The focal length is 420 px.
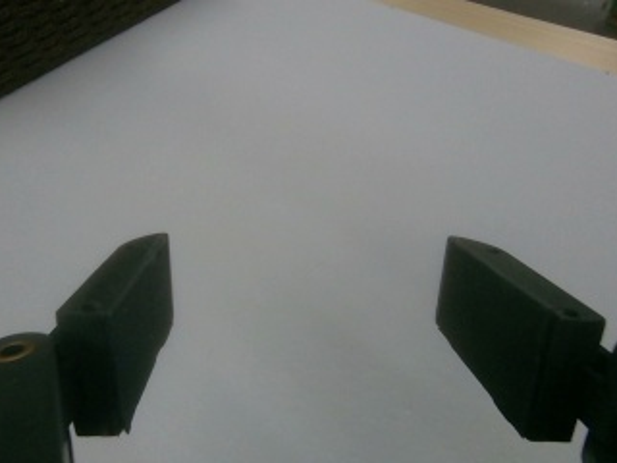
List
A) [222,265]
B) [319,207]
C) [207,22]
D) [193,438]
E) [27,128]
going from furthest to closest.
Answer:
[207,22]
[27,128]
[319,207]
[222,265]
[193,438]

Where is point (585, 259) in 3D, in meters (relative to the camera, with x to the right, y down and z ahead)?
(0.156, 0.016, 0.253)

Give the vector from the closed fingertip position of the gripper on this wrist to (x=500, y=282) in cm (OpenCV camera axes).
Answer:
(3.7, 0.3, -3.2)

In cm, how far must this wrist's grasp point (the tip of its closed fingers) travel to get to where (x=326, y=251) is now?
14.3

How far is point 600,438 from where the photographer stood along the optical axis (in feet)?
0.22

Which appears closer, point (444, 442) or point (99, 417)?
point (99, 417)

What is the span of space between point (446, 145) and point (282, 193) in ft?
0.41

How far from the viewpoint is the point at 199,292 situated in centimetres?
23.7

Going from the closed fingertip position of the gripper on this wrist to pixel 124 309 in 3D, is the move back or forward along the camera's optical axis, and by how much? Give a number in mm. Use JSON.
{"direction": "back", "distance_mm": 44}

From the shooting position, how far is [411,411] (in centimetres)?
20.2

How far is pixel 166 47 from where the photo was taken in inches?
15.56

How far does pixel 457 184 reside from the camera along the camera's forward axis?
0.942 ft

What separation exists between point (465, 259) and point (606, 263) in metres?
0.21

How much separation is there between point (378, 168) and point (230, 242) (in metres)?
0.12

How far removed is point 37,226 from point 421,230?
249 mm

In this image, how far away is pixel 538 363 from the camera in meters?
0.07

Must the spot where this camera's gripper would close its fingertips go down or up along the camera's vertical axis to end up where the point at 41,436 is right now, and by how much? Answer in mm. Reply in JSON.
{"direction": "down", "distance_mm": 18}

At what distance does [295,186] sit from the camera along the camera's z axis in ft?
0.94

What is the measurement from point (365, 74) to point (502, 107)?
11.0 cm

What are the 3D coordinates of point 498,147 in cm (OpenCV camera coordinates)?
(13.2, -5.9, 30.8)

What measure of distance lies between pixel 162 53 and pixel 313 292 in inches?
11.48

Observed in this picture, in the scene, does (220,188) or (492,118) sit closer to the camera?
(220,188)

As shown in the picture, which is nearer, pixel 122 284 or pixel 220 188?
pixel 122 284

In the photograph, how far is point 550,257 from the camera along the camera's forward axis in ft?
0.83

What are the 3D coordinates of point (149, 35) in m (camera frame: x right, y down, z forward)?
(-0.161, -0.199, 0.409)

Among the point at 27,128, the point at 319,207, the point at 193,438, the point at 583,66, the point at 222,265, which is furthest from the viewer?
the point at 583,66

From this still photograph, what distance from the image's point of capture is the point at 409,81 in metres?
0.36
